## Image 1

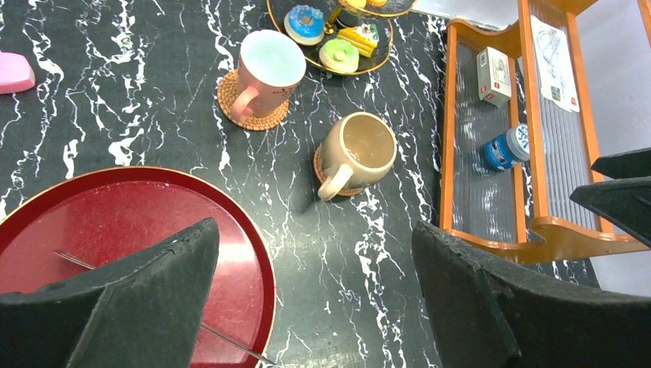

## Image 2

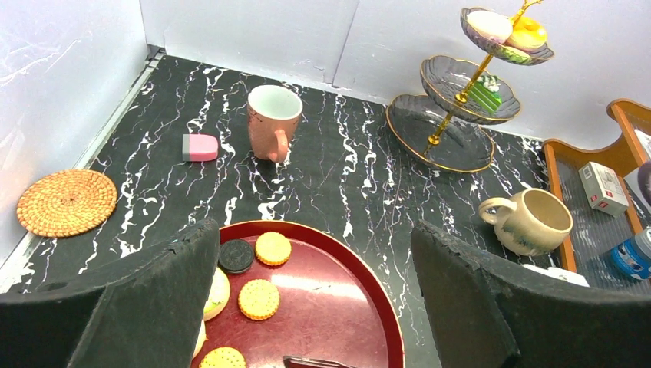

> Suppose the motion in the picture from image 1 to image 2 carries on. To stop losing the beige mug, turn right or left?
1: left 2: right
2
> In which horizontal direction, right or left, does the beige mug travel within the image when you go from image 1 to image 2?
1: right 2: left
1
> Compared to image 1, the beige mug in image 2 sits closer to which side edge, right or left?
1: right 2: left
1
